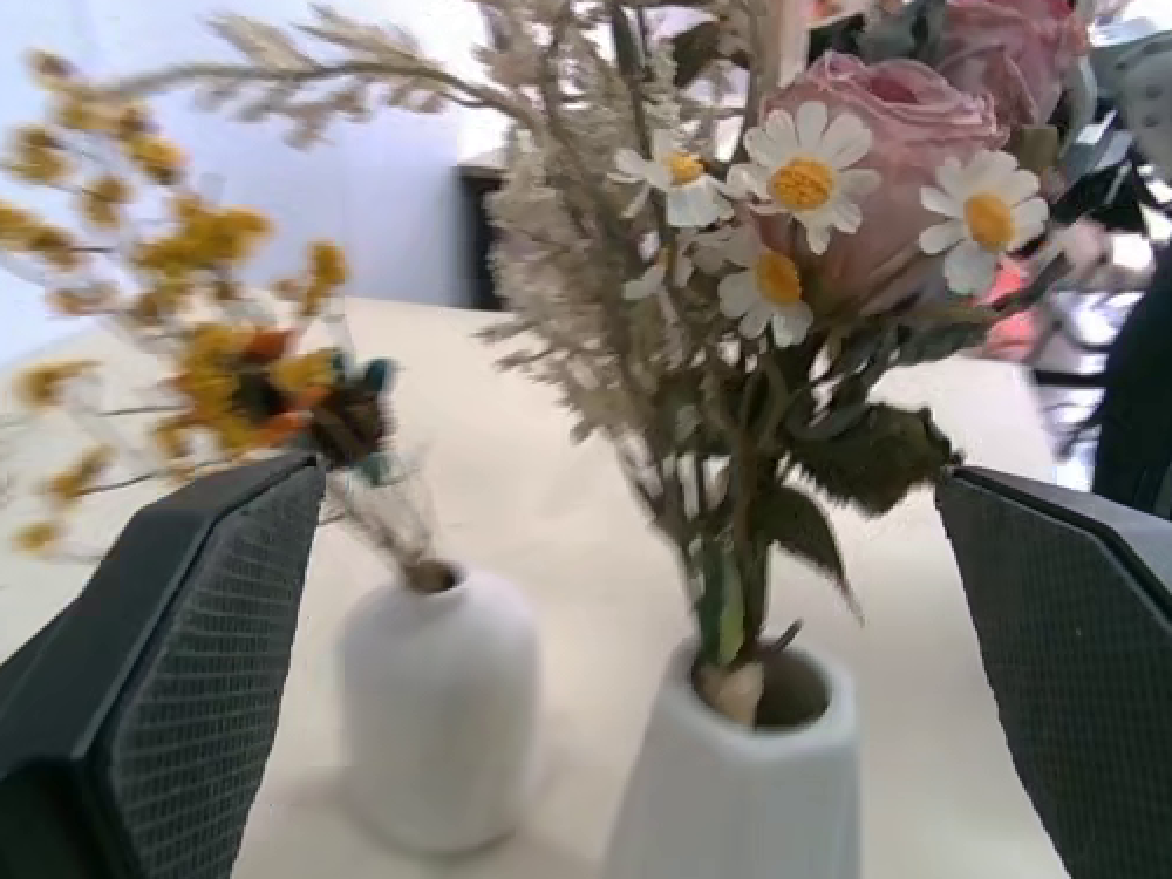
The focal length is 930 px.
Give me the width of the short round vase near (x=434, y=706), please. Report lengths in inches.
2.5 in
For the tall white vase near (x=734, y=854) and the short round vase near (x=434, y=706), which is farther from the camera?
the short round vase
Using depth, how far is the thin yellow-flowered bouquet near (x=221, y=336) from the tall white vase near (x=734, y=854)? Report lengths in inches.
6.9 in
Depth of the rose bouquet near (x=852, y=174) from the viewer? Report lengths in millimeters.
158 mm
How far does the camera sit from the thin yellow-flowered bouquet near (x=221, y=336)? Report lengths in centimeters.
24.0 cm
